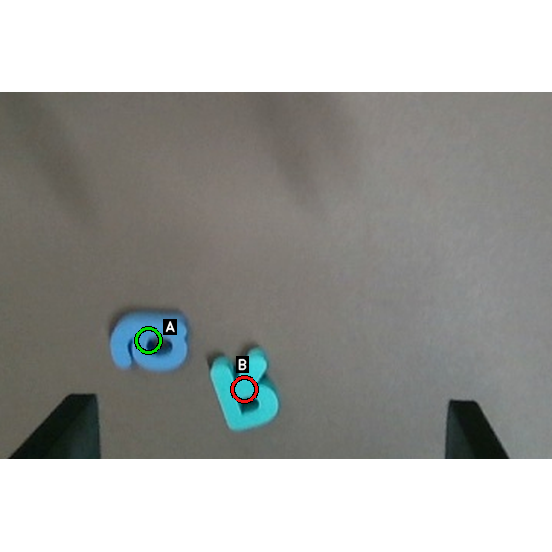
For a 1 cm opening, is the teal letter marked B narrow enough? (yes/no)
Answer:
No
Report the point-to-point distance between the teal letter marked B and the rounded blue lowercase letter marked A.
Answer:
roughly 4.8 cm
